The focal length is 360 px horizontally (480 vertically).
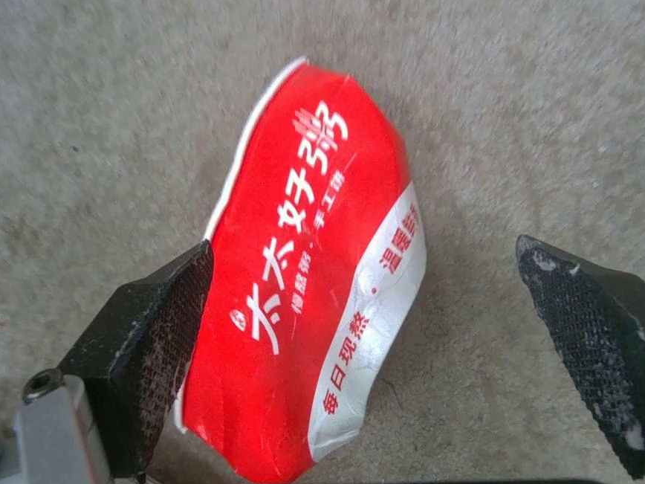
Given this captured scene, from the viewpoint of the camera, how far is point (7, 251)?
244 mm

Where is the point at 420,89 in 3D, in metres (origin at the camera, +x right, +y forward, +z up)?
(0.060, 0.217, 0.070)

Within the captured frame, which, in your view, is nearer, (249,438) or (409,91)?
(249,438)

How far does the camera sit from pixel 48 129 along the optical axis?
0.769ft

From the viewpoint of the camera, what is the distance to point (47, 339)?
9.67 inches

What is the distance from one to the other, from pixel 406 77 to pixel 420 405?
155mm

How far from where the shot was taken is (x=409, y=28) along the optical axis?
21.4cm

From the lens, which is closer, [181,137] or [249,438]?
[249,438]

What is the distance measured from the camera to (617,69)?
0.707 ft

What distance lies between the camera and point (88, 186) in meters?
0.23

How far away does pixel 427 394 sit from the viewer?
9.01 inches

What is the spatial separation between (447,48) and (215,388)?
194 millimetres

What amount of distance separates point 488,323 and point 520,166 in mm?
77

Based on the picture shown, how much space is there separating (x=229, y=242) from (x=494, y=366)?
0.18 metres

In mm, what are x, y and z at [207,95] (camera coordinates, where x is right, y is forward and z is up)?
(-71, 223, 68)

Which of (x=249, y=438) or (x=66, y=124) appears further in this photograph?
(x=66, y=124)

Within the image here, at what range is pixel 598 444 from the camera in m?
0.22
